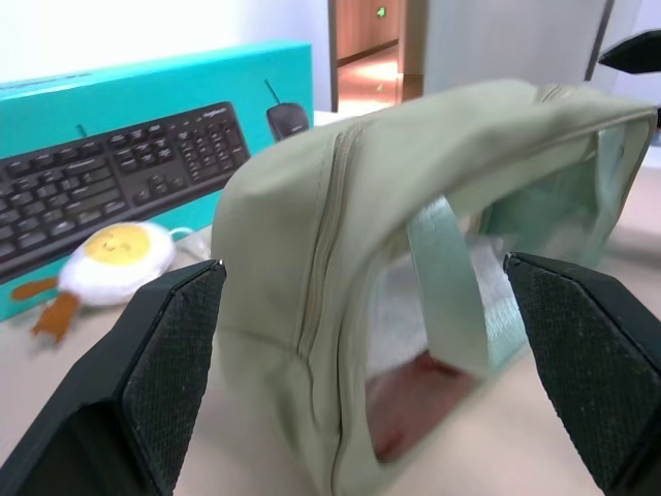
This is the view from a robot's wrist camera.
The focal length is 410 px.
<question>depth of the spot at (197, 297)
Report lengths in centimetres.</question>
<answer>8.9 cm, roughly.</answer>
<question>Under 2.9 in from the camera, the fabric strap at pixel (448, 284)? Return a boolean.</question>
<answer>False</answer>
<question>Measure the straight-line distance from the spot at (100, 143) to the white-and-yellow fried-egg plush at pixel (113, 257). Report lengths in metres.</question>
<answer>Straight line: 0.093 m.</answer>
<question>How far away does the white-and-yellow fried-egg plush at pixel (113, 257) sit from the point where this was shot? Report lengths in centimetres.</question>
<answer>The depth is 30.4 cm.</answer>
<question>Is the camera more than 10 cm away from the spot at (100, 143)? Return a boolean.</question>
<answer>True</answer>
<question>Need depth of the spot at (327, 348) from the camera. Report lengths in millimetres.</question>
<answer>It's about 136 mm away.</answer>
